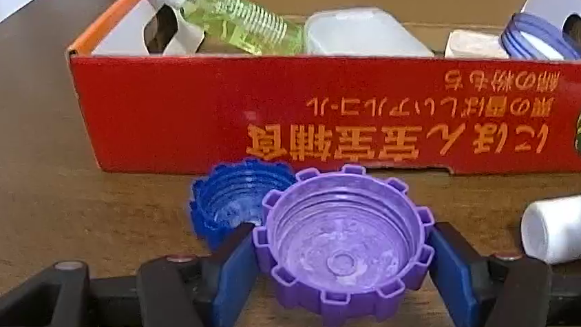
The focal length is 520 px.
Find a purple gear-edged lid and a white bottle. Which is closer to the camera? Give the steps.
Purple gear-edged lid: at (342, 255), depth ≈ 14.9 cm
White bottle: at (577, 223), depth ≈ 20.1 cm
Comparison: 14.9 < 20.1
Closer to the camera: purple gear-edged lid
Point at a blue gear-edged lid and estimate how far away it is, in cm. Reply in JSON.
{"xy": [235, 199], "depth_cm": 22.5}
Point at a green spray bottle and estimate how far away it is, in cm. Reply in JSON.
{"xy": [232, 16], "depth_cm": 33.3}
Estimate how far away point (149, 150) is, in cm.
25.3
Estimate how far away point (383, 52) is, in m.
0.318
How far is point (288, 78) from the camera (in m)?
0.233
